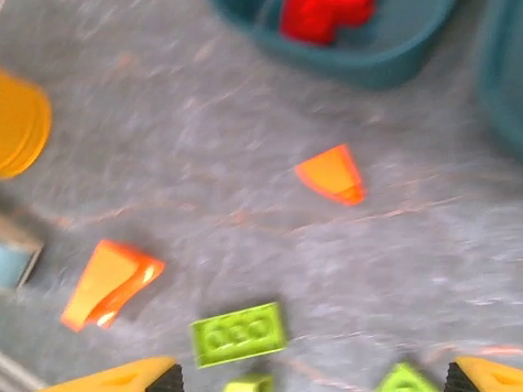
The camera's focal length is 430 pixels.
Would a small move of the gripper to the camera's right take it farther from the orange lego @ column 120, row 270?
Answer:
Yes.
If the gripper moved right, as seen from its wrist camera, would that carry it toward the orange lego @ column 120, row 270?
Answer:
No.
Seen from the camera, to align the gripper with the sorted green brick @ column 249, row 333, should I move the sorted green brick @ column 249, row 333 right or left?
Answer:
Right.
